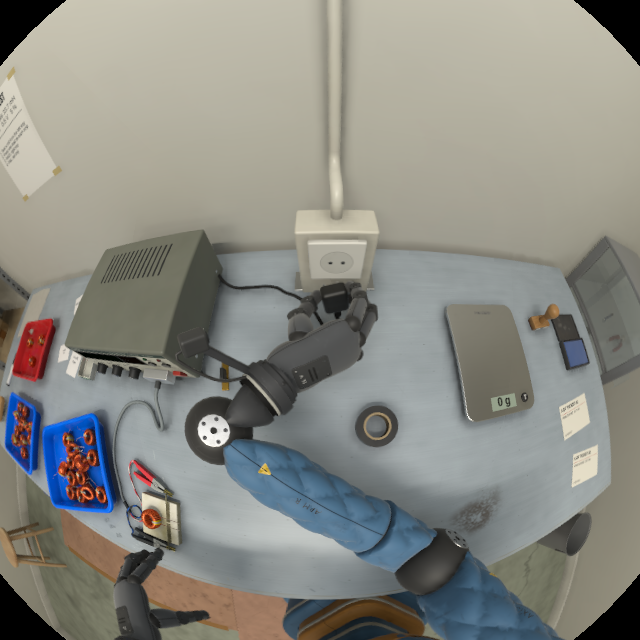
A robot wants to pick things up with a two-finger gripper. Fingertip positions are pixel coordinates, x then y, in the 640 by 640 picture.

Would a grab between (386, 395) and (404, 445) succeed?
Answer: No

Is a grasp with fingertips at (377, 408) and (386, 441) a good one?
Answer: No

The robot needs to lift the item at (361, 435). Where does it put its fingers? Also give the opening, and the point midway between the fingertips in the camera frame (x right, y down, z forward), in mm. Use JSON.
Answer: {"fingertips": [[368, 400], [381, 452]], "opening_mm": 84, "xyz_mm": [82, 159, 337]}

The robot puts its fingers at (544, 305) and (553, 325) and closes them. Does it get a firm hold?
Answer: Yes

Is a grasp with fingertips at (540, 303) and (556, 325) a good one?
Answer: Yes

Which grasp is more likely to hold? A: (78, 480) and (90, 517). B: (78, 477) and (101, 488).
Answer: A

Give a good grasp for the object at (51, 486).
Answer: [[78, 439], [83, 409]]

